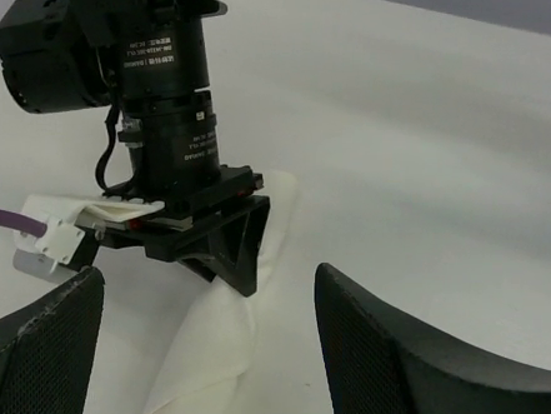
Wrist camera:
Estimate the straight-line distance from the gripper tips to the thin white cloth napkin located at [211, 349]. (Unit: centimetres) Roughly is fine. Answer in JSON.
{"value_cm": 21}
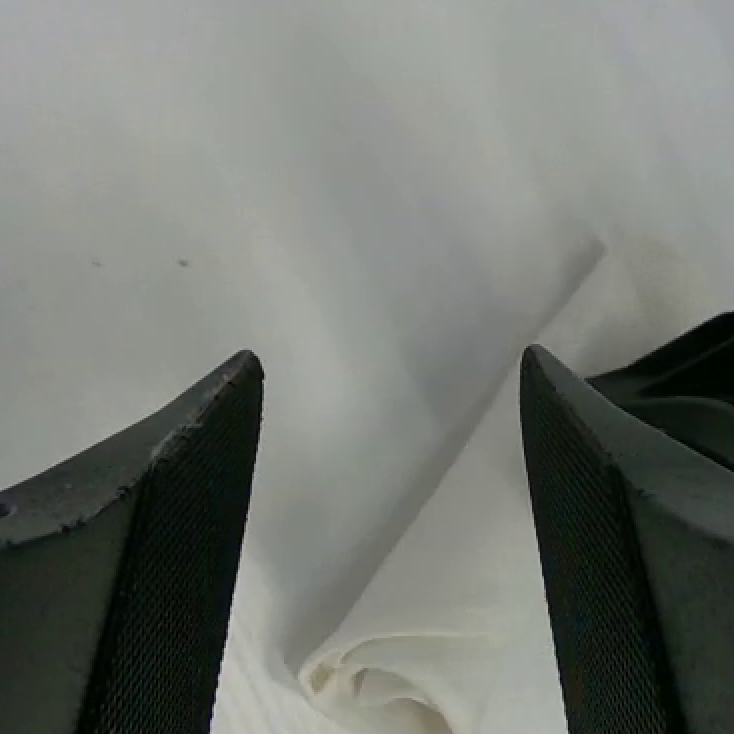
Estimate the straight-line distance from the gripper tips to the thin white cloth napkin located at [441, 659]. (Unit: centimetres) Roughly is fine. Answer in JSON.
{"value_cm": 17}
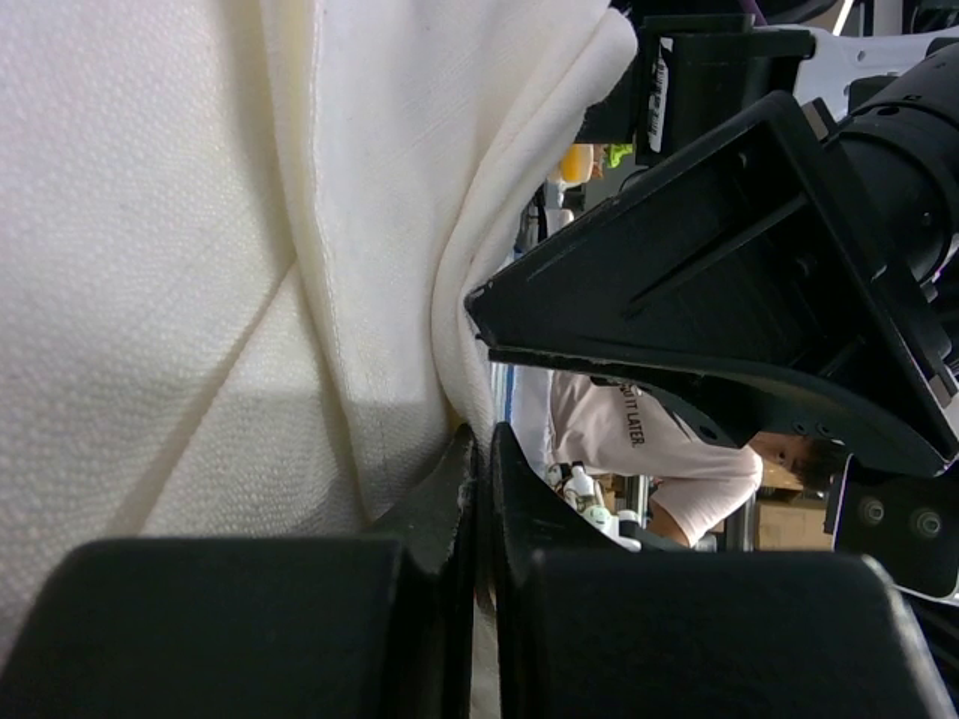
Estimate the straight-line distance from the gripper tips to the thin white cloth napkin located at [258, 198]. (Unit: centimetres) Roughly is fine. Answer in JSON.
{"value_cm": 8}
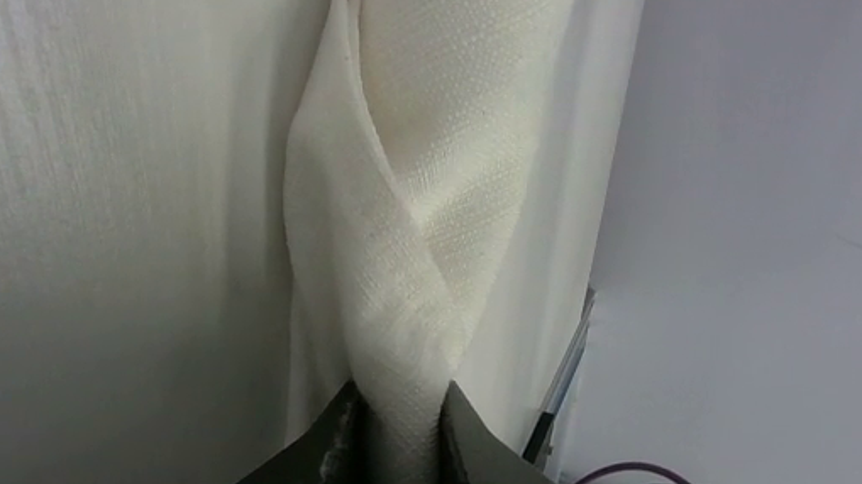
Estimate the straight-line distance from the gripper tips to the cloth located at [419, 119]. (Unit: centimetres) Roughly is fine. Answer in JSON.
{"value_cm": 6}
